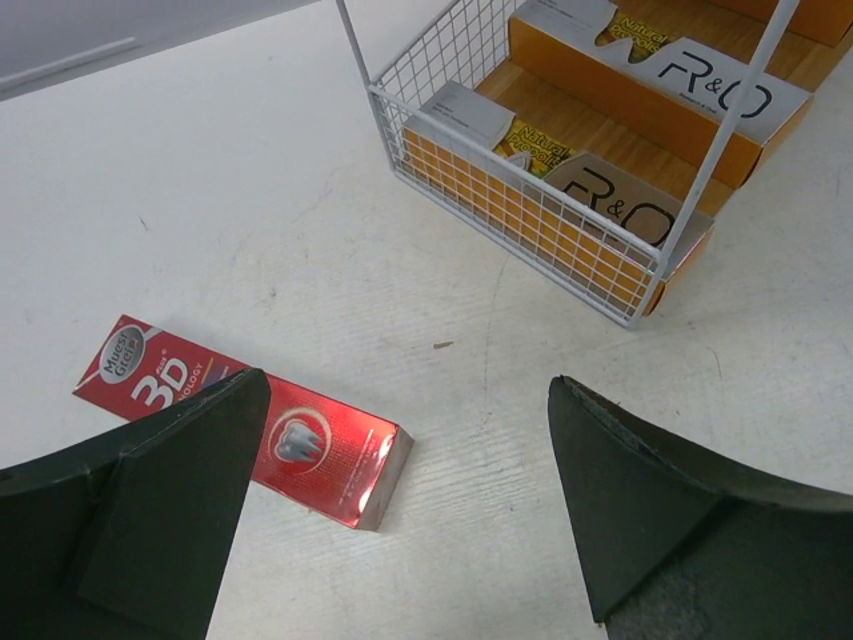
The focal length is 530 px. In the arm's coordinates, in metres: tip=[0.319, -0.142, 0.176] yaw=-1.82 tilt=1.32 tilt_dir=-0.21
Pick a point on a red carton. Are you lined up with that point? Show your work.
Red carton: pixel (333, 456)
Where the gripper would land, going straight down: (459, 475)
Gap right in the image ≈ -0.061 m
Gap up in the image ≈ 0.003 m
Image right, in the arm's axes = (cos(yaw), sin(yaw)) = (cos(-1.82), sin(-1.82)) = (-0.247, -0.969)
Image up, in the arm's axes = (-sin(yaw), cos(yaw)) = (0.969, -0.247)
Move = gap right × image right + gap up × image up = -0.061 × (-0.247, -0.969) + 0.003 × (0.969, -0.247) = (0.018, 0.058) m
Target = tip + move = (0.319, -0.142) + (0.018, 0.058) = (0.337, -0.084) m
Distance to move = √(0.018² + 0.058²) = 0.061 m
Lined up (within 0.02 m)? 0.061 ≥ 0.02, so no
